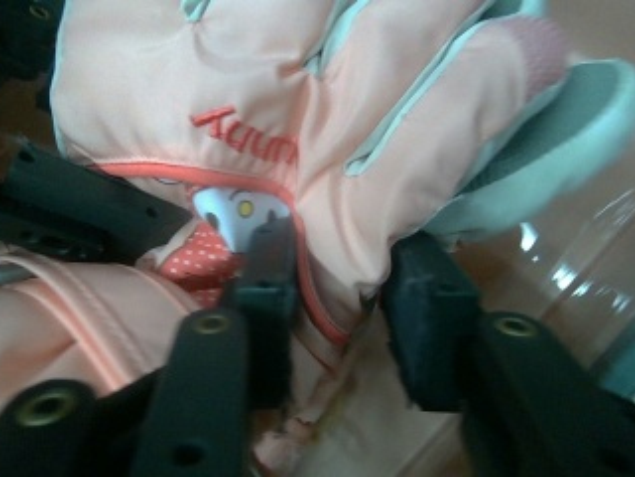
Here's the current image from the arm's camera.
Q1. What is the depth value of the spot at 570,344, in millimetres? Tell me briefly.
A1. Relative to the camera, the spot at 570,344 sits at a depth of 147mm.

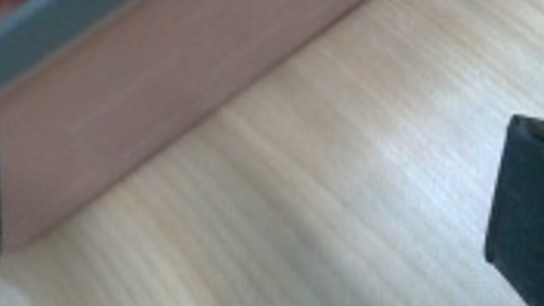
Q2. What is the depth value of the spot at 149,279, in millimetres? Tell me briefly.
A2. Relative to the camera, the spot at 149,279 sits at a depth of 206mm.

